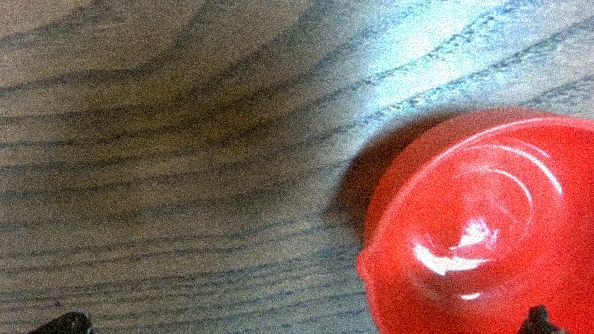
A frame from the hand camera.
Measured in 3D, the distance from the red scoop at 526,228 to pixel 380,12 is 2.6 inches.
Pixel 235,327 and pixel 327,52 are 3.2 inches apart.
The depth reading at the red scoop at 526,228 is 4.4 inches.
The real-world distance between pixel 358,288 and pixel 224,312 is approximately 1.5 inches.
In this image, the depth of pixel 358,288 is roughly 4.9 inches.
